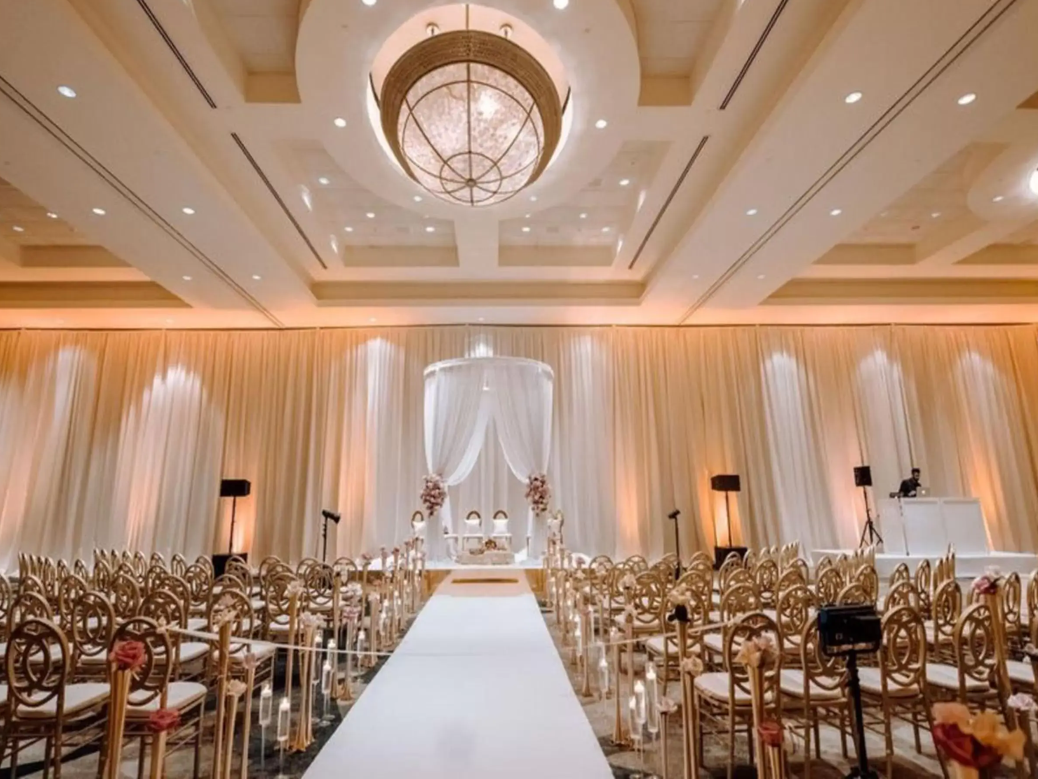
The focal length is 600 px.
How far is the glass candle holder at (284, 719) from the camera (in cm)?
332.4
